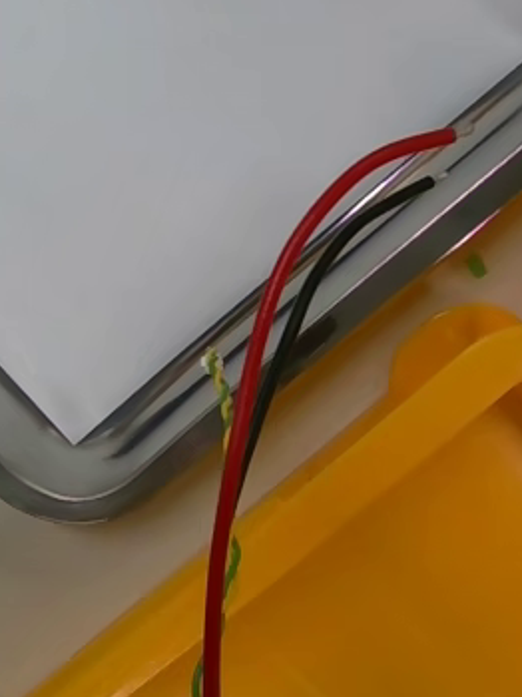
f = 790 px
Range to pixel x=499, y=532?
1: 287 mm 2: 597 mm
1
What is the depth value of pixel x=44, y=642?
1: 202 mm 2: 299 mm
2
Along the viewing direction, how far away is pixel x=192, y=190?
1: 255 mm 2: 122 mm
1
